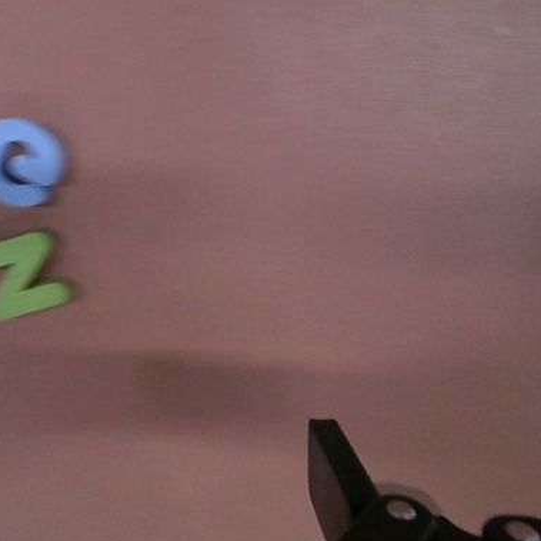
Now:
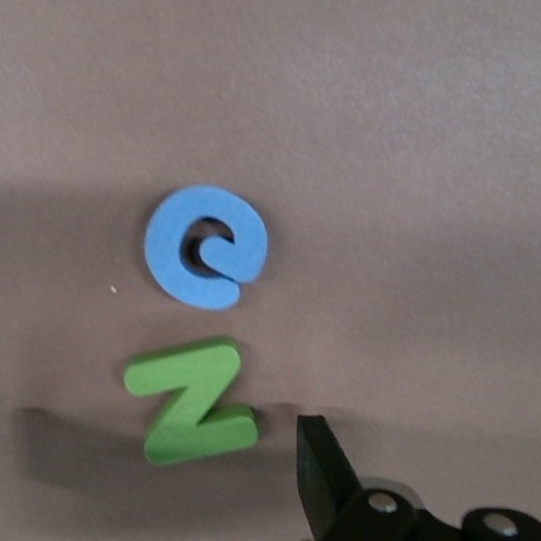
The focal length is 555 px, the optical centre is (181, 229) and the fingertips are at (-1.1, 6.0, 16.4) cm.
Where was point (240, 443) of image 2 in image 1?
[53, 301]
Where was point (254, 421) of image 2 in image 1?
[64, 286]
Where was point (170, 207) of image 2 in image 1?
out of view
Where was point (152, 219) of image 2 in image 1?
out of view
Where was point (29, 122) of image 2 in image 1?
out of view
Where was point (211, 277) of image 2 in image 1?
[22, 184]
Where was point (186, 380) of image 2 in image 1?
[12, 259]
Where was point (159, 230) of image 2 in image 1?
out of view
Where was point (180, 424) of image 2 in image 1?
[9, 291]
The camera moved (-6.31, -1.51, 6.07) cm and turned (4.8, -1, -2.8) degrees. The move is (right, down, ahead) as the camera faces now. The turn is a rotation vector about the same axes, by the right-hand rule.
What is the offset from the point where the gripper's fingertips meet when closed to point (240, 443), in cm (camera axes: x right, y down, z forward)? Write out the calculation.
Match in image 1: (53, 301)
Lens distortion: small
Corrected for the turn = (53, 301) rotated by (-4.8, 1, 2.8) degrees = (57, 342)
Disparity in x = 57 − 240 = -183 px
Pixels from centre = 57 − 181 = -124 px
Depth = (focal length × move right − pixels from centre × move ahead) ÷ disparity = (555 × (-6.31) − (-124) × 6.07) ÷ (-183) = (-3502.05 − (-752.68)) ÷ (-183) = -2749.37 ÷ (-183) = 15.0 cm
Right of the camera = (x − centre x) × depth ÷ focal length = (240 − 181) × 15.0 ÷ 555 = 1.6 cm
Down from the camera = (y − centre y) × depth ÷ focal length = (443 − 229) × 15.0 ÷ 555 = 5.8 cm
From the fingertips = (right, down, depth) − fingertips = (1.6, 5.8, 15.0) − (-1.1, 6.0, 16.4) = (2.7, -0.2, -1.4) cm
Would the fingertips close on that exact spot? maybe
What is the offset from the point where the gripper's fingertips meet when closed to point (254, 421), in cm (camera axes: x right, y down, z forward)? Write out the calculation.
Match in image 1: (64, 286)
Lens distortion: small
Corrected for the turn = (64, 286) rotated by (-4.8, 1, 2.8) degrees = (69, 328)
Disparity in x = 69 − 254 = -185 px
Pixels from centre = 69 − 181 = -112 px
Depth = (focal length × move right − pixels from centre × move ahead) ÷ disparity = (555 × (-6.31) − (-112) × 6.07) ÷ (-185) = (-3502.05 − (-679.84)) ÷ (-185) = -2822.21 ÷ (-185) = 15.3 cm
Right of the camera = (x − centre x) × depth ÷ focal length = (254 − 181) × 15.3 ÷ 555 = 2.0 cm
Down from the camera = (y − centre y) × depth ÷ focal length = (421 − 229) × 15.3 ÷ 555 = 5.3 cm
From the fingertips = (right, down, depth) − fingertips = (2.0, 5.3, 15.3) − (-1.1, 6.0, 16.4) = (3.1, -0.7, -1.1) cm
Would the fingertips close on that exact spot? maybe
